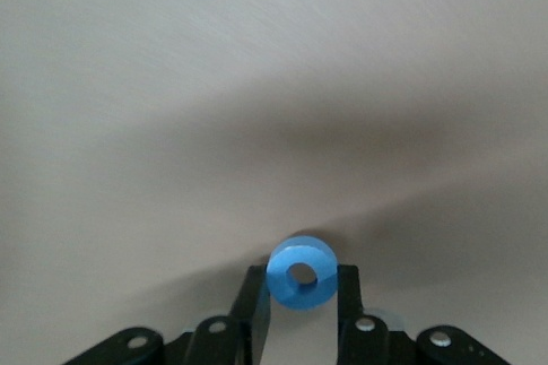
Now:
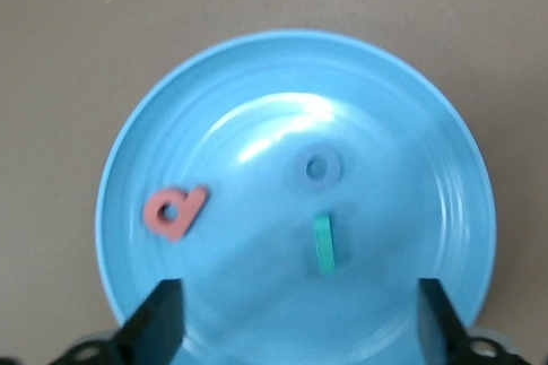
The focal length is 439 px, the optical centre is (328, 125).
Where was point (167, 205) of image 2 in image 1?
out of view
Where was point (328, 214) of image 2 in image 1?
out of view
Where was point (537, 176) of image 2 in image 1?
[34, 195]
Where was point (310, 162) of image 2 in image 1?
out of view
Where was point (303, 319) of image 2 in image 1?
out of view
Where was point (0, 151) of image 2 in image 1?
out of view
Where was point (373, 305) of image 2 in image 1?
out of view
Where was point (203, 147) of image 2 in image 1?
out of view
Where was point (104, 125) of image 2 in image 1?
out of view
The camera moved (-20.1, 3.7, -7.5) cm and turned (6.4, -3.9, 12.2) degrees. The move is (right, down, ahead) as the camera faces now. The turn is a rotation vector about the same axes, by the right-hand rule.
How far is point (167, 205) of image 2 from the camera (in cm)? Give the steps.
Match in image 1: out of view, so can't triangulate
Estimated depth ≈ 23.1 cm
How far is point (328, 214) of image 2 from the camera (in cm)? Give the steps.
Match in image 1: out of view, so can't triangulate
Estimated depth ≈ 23.4 cm
